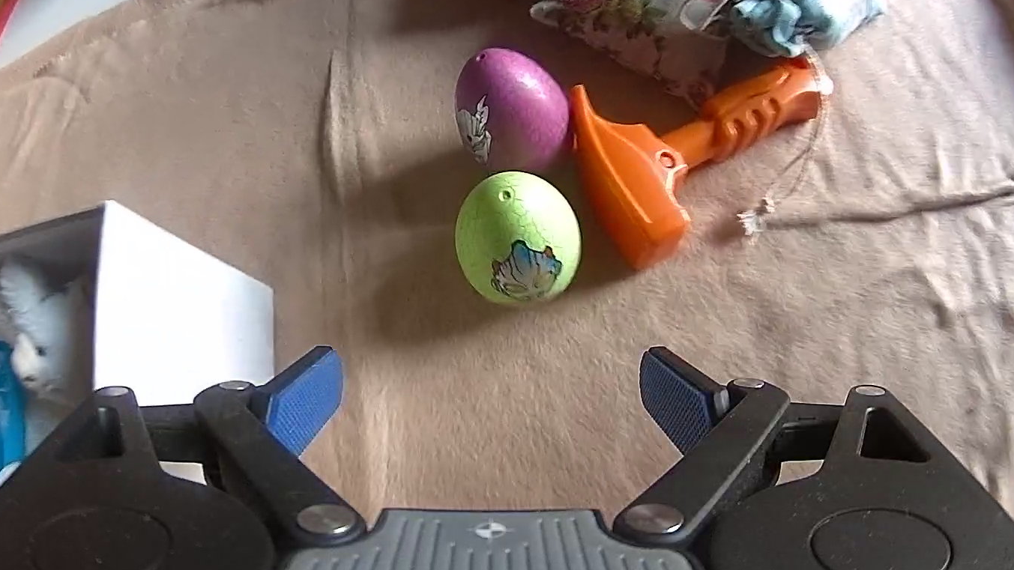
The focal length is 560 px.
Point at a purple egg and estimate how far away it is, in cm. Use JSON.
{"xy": [512, 108], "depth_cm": 21.4}
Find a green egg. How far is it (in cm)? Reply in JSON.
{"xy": [518, 236], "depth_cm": 19.0}
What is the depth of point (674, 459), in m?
0.211
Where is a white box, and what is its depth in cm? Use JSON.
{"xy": [154, 276], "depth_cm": 16.9}
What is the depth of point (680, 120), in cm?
26.2
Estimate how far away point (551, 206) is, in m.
0.198
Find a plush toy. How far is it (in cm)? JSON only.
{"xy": [31, 319], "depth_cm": 17.8}
